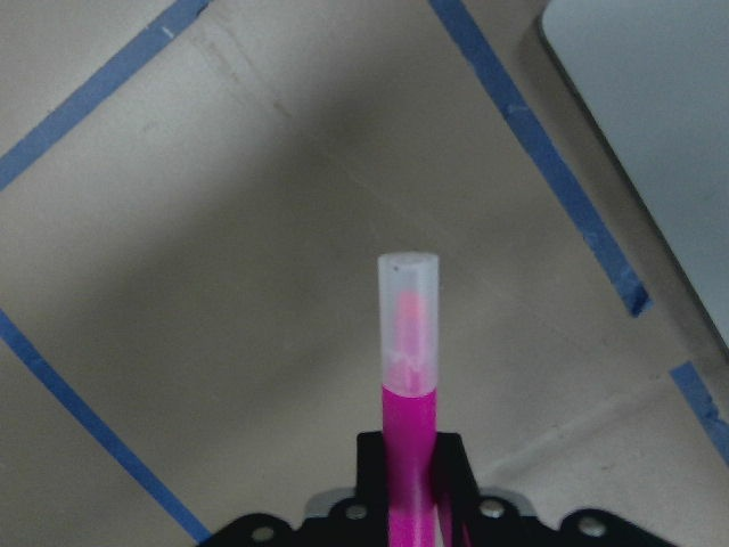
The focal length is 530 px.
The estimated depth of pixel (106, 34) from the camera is 20.7 cm.
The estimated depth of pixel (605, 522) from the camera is 10.7 cm.
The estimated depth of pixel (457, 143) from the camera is 21.0 cm.
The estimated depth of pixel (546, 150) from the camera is 20.8 cm.
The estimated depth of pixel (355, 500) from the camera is 11.7 cm.
